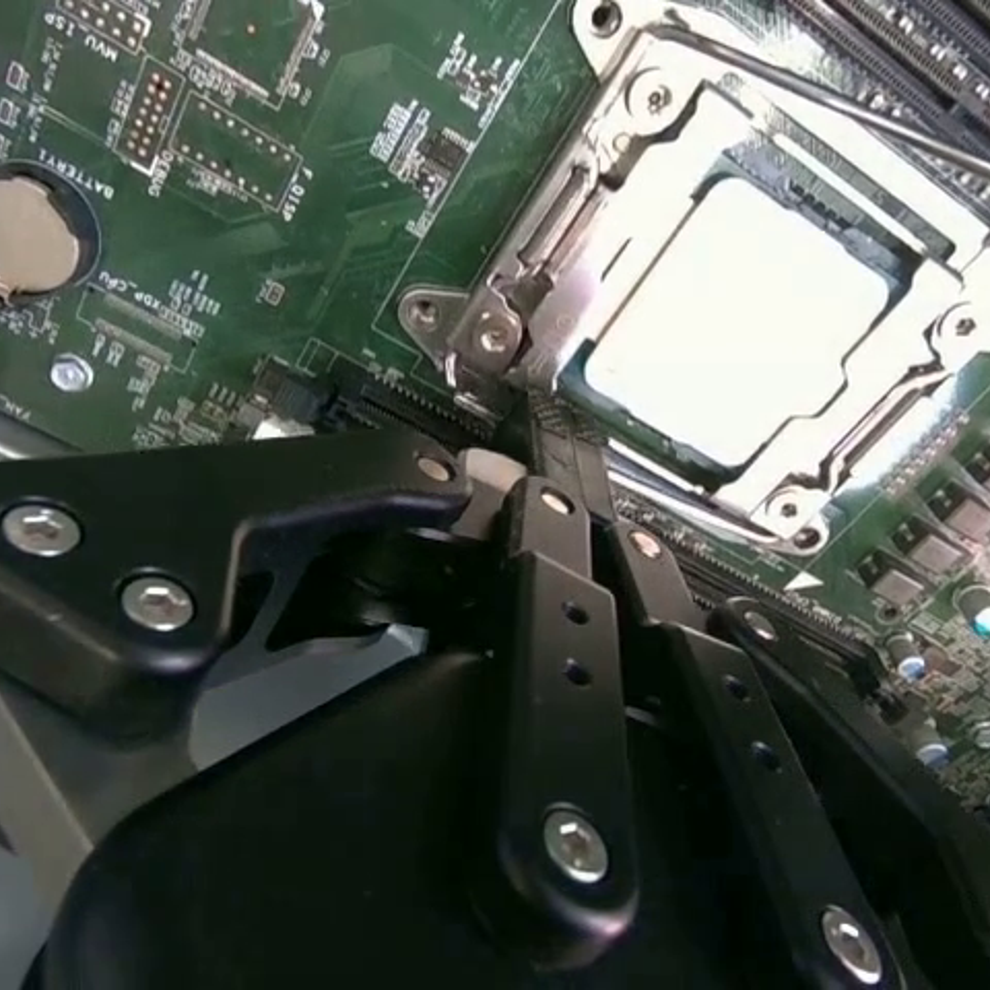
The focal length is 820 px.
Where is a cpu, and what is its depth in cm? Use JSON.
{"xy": [753, 310], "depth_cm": 14.1}
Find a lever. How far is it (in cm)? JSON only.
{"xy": [908, 135], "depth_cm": 13.1}
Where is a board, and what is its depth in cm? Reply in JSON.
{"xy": [291, 207], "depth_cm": 14.0}
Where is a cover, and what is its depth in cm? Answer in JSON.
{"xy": [661, 145], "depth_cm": 12.8}
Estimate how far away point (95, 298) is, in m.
0.15
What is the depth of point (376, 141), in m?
0.14
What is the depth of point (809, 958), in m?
0.06
